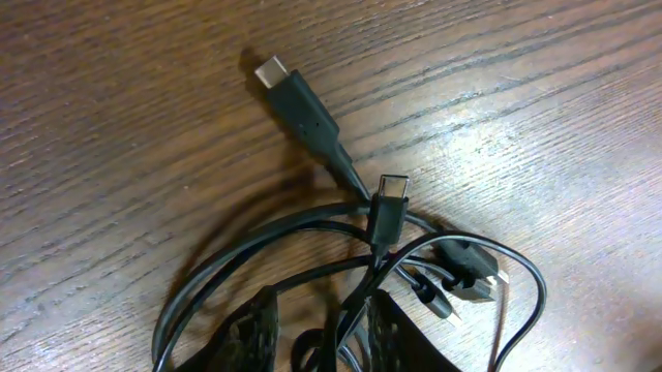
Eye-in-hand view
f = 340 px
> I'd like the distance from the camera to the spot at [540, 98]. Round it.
0.14 m
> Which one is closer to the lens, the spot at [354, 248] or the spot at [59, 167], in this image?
the spot at [59, 167]
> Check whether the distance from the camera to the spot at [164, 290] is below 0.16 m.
yes
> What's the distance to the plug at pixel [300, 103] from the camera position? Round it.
0.10 m
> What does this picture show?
Several black cables with metal-tipped connectors lie on a dark wooden surface, with your black gripper at the bottom edge.
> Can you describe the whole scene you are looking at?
You are looking down at a brown wood-grain surface with a bundle of black cables looping across it. Several connectors with metal tips stick out of the bundle, and the black fingers of your gripper reach in from the bottom. The surface looks brighter toward the right side, where light reflects off it.
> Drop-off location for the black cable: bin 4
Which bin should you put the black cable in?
The black cable should go in bin 4.
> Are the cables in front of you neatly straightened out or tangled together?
Tangled together
